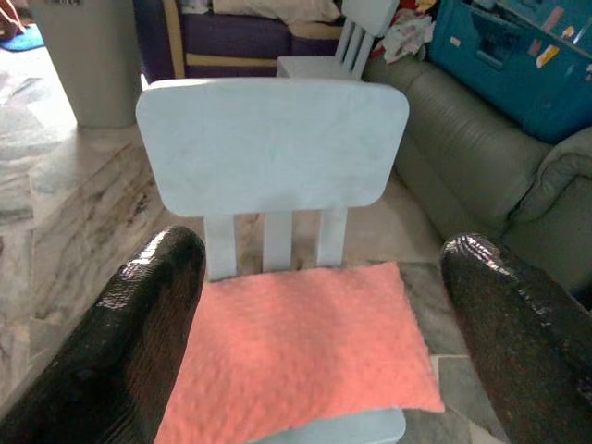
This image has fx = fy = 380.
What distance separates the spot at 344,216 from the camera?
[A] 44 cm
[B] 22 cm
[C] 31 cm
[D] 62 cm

D

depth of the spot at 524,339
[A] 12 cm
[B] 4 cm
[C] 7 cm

C

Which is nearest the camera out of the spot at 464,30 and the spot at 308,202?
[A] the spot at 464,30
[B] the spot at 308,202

B

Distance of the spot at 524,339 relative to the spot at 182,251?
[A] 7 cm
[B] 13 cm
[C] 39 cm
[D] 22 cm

A

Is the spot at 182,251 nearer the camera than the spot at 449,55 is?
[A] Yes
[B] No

A

